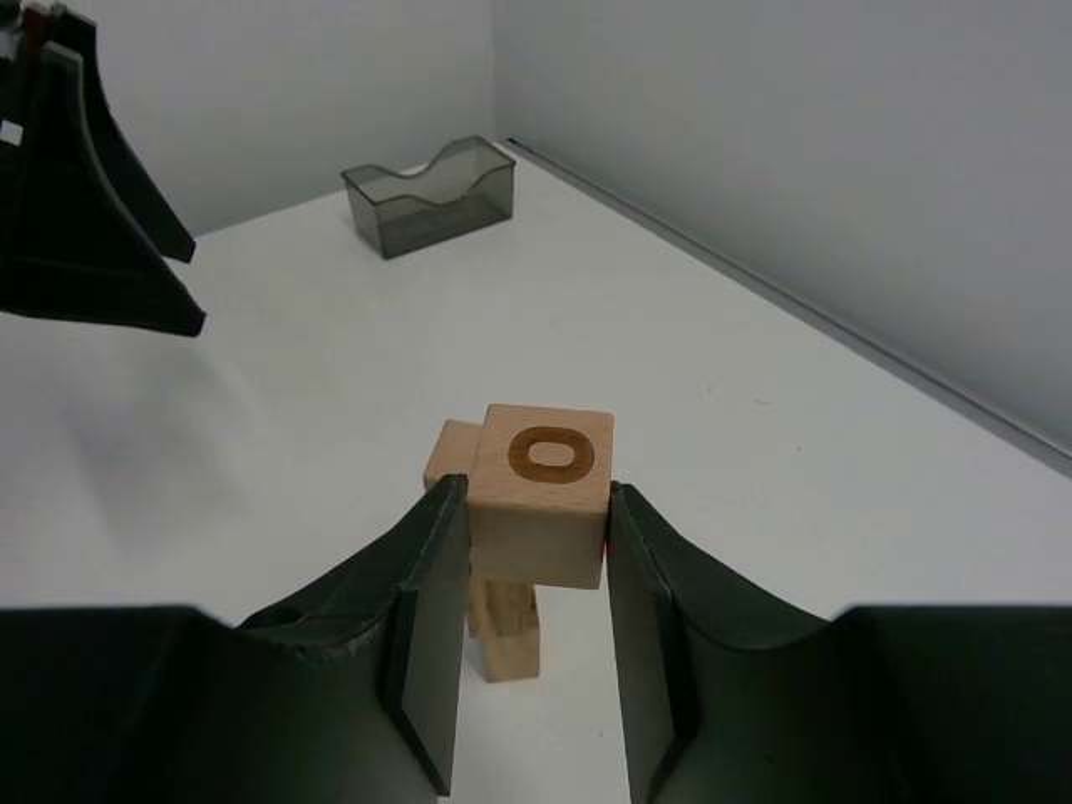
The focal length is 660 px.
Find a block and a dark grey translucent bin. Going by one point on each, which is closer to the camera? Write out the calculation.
Block: pixel (538, 501), depth ~ 13.1 cm
Dark grey translucent bin: pixel (474, 196), depth ~ 66.3 cm
Depths: 13.1 < 66.3
Closer to the camera: block
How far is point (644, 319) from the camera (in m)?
0.60
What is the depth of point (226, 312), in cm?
58.9
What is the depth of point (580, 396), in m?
0.52
